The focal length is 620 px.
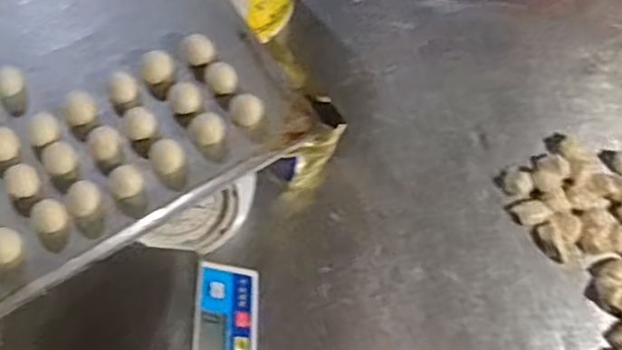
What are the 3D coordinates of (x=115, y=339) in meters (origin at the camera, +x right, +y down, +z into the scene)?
(-0.183, 0.154, 0.567)

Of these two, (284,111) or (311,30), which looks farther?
(311,30)

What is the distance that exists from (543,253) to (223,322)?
1.174 feet

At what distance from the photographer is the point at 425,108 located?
0.79 meters

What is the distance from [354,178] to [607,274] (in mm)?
270

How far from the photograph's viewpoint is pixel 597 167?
31.22 inches

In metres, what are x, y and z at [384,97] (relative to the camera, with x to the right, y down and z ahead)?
(0.080, -0.094, 0.776)

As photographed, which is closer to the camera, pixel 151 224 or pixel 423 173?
pixel 151 224

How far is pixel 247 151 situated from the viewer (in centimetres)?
53.1

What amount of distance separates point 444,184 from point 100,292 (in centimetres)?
40.2

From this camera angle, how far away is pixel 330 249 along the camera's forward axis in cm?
71.3

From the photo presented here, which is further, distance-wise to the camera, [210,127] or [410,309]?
[410,309]

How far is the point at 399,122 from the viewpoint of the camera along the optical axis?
772mm

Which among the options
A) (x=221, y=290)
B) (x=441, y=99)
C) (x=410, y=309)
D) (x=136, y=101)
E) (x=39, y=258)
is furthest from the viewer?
(x=441, y=99)

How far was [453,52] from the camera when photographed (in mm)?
821

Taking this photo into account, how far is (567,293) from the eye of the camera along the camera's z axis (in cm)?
73.8

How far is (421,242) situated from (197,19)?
1.144 ft

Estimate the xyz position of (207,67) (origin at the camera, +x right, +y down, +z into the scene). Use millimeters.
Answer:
(-93, -96, 542)

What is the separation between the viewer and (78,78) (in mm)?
522

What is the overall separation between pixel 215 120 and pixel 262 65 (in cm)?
7.7

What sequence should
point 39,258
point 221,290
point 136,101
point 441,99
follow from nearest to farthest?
point 39,258 → point 136,101 → point 221,290 → point 441,99

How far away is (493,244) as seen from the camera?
74.4 centimetres

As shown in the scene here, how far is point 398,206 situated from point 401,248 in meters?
0.05
